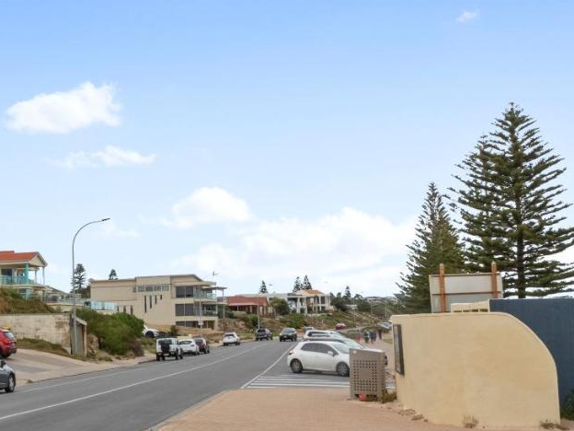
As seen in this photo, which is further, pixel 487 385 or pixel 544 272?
pixel 544 272

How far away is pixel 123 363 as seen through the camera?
57293mm

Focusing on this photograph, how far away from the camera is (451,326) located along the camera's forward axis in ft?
53.8

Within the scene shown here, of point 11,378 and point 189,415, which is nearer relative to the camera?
point 189,415

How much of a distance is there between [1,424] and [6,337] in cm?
2915

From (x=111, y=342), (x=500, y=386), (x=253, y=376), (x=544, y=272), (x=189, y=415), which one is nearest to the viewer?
(x=500, y=386)

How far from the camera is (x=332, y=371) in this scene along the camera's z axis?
1437 inches

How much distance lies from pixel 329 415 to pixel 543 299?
15.5ft

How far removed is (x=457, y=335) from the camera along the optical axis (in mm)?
16346

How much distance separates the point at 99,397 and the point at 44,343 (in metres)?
32.4

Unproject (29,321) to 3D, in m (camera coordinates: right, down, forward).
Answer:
(-16.21, 6.69, 57.96)

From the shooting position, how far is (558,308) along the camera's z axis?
17821 millimetres

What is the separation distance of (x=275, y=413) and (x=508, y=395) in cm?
550

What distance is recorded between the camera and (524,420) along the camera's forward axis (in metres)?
15.8

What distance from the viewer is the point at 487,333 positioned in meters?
16.1

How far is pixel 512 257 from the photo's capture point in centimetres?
5257

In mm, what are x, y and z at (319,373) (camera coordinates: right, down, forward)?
(1239, 6096, 36466)

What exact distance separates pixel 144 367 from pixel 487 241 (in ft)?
65.7

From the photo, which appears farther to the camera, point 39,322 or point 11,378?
point 39,322

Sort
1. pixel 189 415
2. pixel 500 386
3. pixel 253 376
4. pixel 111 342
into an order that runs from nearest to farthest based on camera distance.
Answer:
pixel 500 386, pixel 189 415, pixel 253 376, pixel 111 342

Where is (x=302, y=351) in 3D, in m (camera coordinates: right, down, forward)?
(0.57, 5.33, 36.97)

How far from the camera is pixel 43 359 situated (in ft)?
165

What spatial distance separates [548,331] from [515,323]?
6.91 feet
